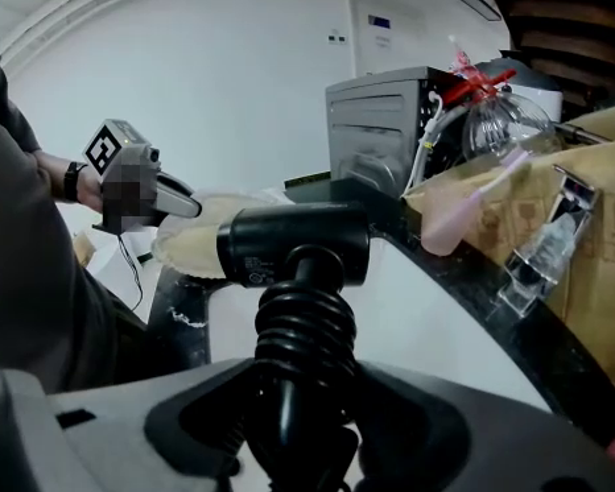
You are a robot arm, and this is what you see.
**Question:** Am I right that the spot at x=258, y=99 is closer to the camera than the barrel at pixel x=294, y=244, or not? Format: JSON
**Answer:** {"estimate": false}

